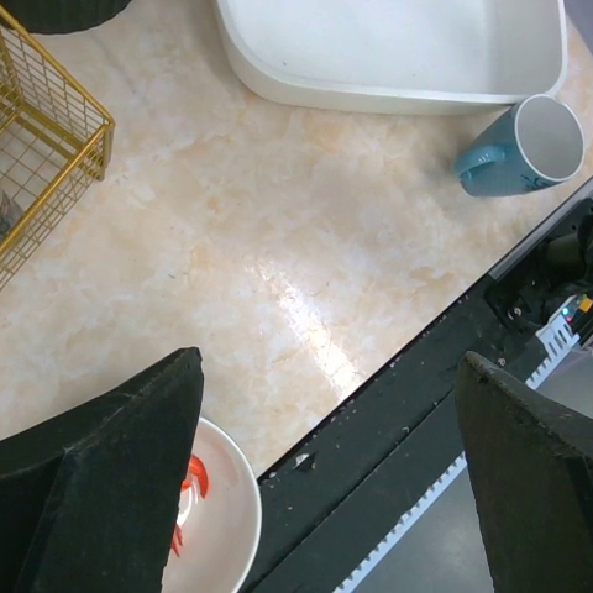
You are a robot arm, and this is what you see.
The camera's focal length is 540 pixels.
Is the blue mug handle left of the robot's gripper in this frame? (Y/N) N
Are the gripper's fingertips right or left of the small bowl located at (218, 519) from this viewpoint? right
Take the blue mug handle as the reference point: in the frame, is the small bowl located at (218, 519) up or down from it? down
